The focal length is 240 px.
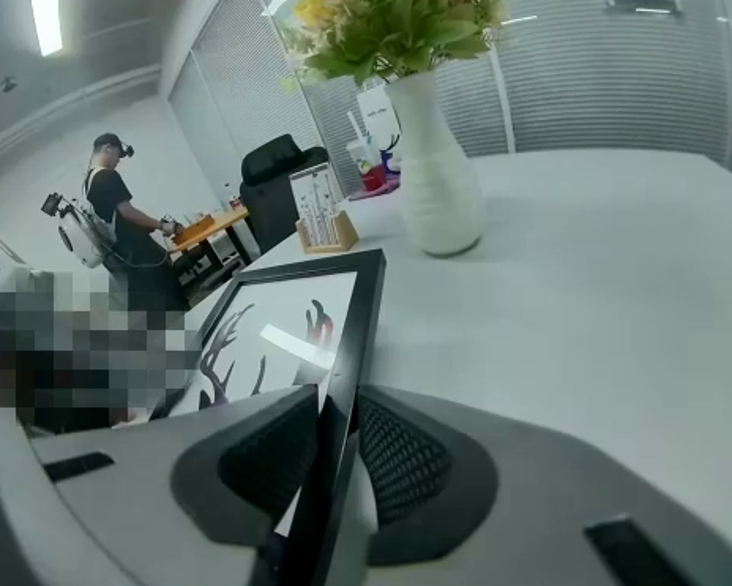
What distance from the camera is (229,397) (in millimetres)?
131

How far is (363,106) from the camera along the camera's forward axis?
608 mm

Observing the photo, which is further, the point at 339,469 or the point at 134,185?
the point at 134,185

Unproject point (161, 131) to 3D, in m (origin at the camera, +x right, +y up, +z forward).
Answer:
(-2.777, 2.210, 2.155)

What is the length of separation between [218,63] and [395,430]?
2.762 metres

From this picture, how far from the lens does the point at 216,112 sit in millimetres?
1777

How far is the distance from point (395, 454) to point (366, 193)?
647mm

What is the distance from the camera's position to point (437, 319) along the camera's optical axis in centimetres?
21.8

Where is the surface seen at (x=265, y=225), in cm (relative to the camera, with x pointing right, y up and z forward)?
(-52.5, 35.7, 115.2)

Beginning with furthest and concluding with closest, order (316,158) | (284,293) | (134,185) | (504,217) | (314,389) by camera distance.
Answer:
(134,185), (316,158), (504,217), (284,293), (314,389)

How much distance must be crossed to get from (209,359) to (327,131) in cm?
169.9

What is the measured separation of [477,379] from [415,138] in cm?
23.1

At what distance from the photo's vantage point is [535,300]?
19.6 centimetres

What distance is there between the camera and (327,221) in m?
0.390

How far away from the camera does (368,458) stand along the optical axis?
10.2cm

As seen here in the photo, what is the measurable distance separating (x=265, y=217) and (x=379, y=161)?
0.790 metres

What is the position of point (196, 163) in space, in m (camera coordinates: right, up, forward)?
(-2.409, 1.852, 2.624)

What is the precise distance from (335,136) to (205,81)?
5.738ft

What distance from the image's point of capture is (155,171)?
2245mm

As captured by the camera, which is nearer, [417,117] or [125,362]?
[125,362]

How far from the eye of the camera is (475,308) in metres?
0.213

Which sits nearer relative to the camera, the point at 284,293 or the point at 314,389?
the point at 314,389

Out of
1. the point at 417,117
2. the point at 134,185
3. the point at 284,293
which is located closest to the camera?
the point at 284,293
